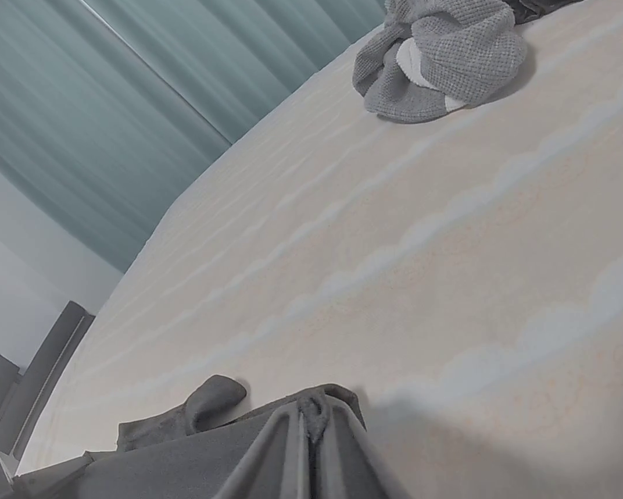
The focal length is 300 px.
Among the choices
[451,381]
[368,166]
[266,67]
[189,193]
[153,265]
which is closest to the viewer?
[451,381]

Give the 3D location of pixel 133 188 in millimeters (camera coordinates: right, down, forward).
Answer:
(-1173, -402, 1788)

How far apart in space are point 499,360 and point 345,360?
0.067m

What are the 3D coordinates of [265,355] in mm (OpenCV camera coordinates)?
(-27, 63, 173)

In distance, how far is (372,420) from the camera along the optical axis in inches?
4.14

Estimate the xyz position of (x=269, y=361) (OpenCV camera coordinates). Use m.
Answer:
(-0.024, 0.065, 0.167)

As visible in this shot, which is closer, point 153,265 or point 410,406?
point 410,406

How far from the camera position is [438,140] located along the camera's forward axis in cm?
19.4

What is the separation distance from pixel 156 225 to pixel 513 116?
2195 mm

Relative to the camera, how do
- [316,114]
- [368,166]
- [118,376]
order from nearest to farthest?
[368,166]
[118,376]
[316,114]

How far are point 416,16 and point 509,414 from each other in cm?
29.7

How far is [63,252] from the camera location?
1.969m

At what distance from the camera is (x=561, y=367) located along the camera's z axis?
73mm

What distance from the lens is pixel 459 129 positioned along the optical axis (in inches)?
7.27

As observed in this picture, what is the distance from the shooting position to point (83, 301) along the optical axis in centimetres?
197.0

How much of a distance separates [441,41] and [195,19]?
146.2 centimetres

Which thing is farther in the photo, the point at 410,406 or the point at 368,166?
the point at 368,166

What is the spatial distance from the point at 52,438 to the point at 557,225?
77.4 centimetres

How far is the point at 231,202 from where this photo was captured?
0.497m

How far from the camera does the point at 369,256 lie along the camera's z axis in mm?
169

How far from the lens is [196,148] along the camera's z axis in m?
1.589

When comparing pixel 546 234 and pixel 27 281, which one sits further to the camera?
pixel 27 281

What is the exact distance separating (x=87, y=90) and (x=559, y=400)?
2.085 m
